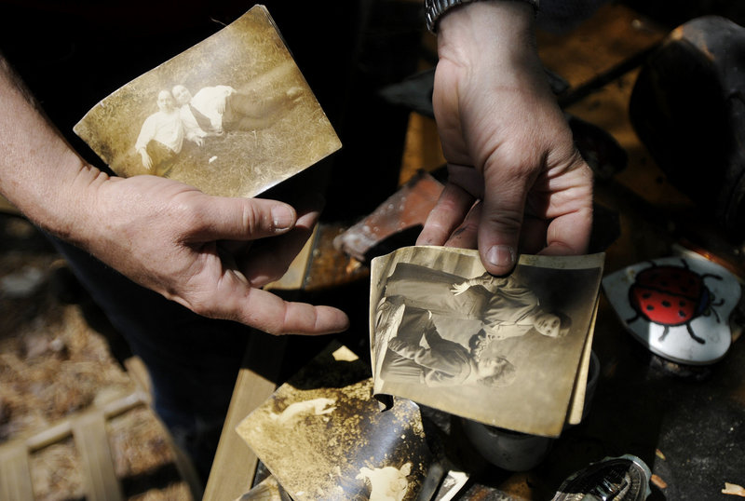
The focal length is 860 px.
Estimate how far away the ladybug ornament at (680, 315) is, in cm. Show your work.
Edges: (603, 291), (741, 291)
Actual size ≈ 9.7 cm
Size in the image = 741 − 603 = 138 px
Depth = focal length × actual size / size in the image = 860 × 9.7 / 138 = 60.4 cm
